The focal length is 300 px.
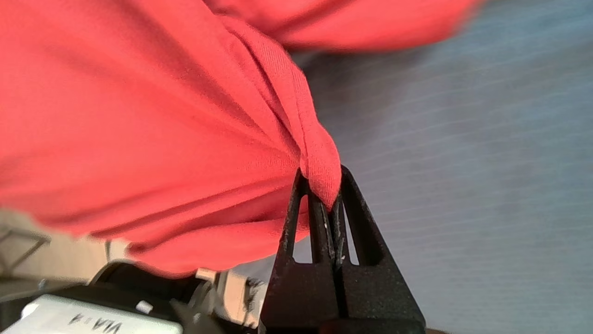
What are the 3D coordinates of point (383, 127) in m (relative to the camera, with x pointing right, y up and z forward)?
(0.043, 0.020, 0.149)

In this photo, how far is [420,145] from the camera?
0.493 feet

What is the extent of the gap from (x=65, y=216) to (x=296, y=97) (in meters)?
0.187

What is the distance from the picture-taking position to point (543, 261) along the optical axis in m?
0.174

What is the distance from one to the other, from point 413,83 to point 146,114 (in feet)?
0.411

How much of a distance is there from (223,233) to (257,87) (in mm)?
93

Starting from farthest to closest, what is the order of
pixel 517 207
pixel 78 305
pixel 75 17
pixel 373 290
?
pixel 78 305
pixel 517 207
pixel 75 17
pixel 373 290

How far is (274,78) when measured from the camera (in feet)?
0.351

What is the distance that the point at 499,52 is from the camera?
0.123 meters

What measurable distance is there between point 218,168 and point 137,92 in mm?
50

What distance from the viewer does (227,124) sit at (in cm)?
13.1

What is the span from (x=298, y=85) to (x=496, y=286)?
19.0cm

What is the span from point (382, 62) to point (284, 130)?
0.182ft

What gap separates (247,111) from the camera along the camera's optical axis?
0.117 meters

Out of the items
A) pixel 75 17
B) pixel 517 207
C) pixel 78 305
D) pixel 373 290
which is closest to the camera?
pixel 373 290

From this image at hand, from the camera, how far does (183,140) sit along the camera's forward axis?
146mm

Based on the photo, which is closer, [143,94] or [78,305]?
[143,94]

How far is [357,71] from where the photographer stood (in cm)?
13.6

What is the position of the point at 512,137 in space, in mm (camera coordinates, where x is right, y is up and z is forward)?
(101, 15, 139)

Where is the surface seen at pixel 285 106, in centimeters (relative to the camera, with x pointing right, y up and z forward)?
(-0.5, 2.2, 10.6)

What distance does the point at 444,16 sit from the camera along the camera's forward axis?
0.110m

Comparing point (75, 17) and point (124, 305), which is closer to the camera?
point (75, 17)

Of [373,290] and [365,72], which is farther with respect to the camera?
[365,72]
